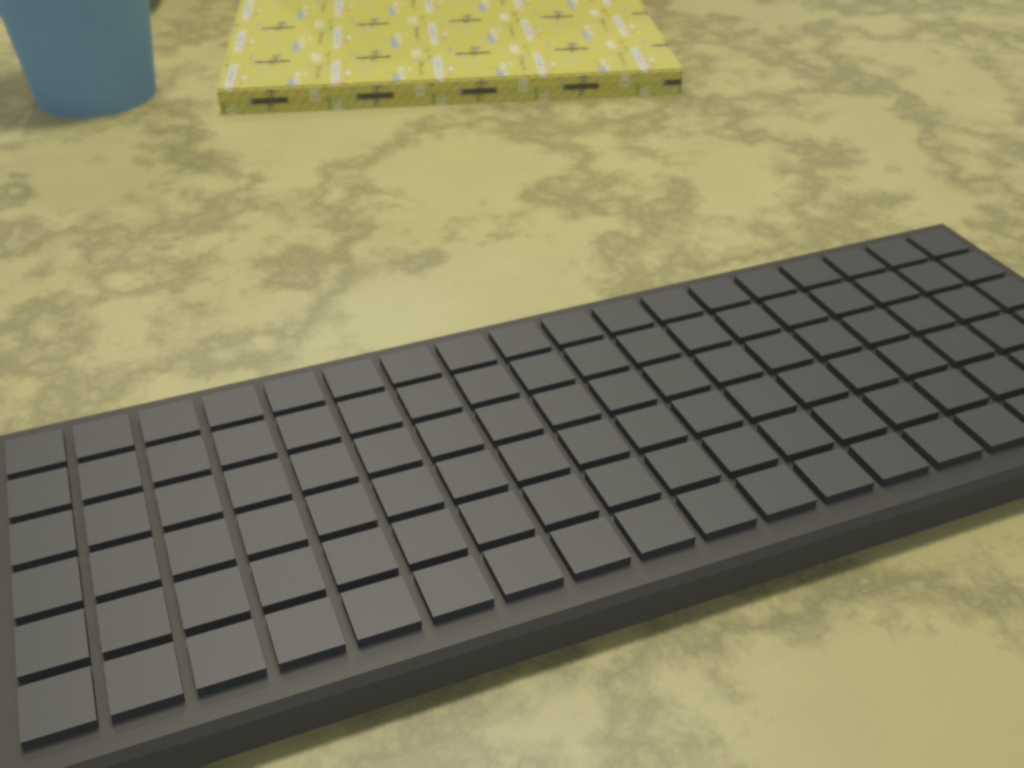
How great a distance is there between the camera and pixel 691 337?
0.36 meters

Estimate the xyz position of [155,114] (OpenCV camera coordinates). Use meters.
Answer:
(-0.181, -0.136, 0.555)

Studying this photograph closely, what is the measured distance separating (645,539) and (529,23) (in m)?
0.41

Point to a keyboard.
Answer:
(489, 496)

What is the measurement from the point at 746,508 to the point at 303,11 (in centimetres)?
46.3

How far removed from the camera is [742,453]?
0.32 meters

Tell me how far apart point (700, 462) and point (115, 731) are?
167 mm

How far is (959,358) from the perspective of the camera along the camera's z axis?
35.3 centimetres

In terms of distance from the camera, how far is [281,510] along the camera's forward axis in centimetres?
29.8

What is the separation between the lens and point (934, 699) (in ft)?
0.88

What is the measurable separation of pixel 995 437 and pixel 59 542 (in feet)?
0.87

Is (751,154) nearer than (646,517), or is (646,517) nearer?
(646,517)

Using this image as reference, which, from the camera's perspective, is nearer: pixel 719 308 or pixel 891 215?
pixel 719 308

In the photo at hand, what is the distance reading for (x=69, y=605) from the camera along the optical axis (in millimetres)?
271

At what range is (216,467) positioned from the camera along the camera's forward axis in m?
0.32

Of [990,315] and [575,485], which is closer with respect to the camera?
[575,485]

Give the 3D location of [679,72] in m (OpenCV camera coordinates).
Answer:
(0.087, -0.161, 0.566)

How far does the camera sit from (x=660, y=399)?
13.44 inches
